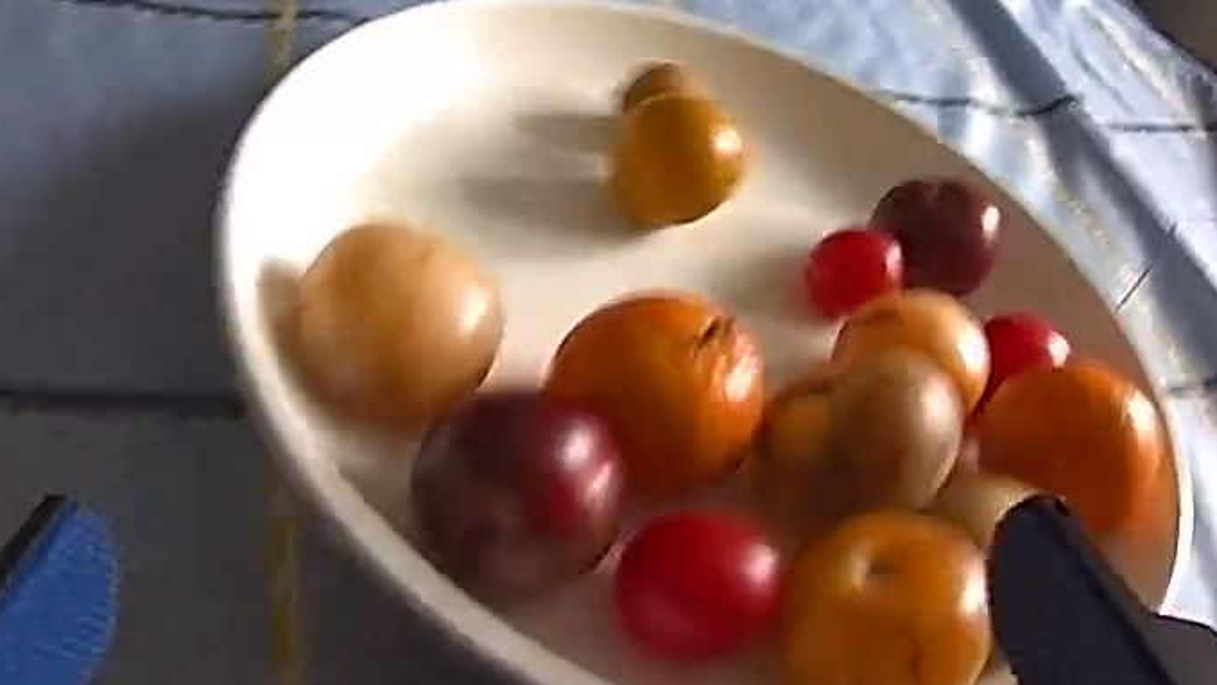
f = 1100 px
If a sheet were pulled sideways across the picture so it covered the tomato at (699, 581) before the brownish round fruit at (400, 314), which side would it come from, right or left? right
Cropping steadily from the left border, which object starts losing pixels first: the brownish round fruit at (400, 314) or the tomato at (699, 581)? the brownish round fruit
